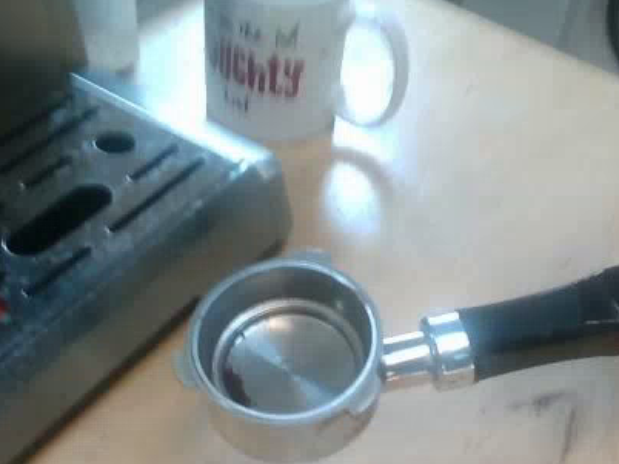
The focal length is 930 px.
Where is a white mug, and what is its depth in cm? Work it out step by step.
Pixel: (279, 16)
Opposite edges: (207, 50), (407, 50)
Size in the image = 407 − 207 = 200 px
Real size ≈ 11.3 cm
Depth = focal length × real size / size in the image = 930 × 11.3 / 200 = 52.5 cm
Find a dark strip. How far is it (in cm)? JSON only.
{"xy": [184, 176], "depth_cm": 43.7}
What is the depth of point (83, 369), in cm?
38.3
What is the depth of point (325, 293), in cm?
33.1
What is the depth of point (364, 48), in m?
0.644
